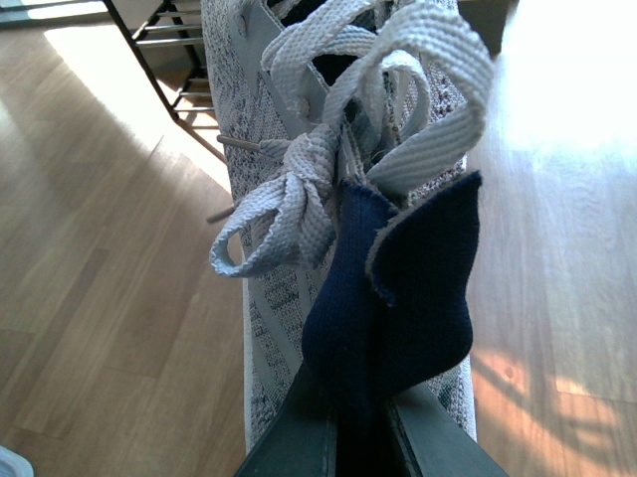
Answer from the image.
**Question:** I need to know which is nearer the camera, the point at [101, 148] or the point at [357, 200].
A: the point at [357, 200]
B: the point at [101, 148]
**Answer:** A

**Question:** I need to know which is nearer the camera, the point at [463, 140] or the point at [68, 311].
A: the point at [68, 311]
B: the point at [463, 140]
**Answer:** B

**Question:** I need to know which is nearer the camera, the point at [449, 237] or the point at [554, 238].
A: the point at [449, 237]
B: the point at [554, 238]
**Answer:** A

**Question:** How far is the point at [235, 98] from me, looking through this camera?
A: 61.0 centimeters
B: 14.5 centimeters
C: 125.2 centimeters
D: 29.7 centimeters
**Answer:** B

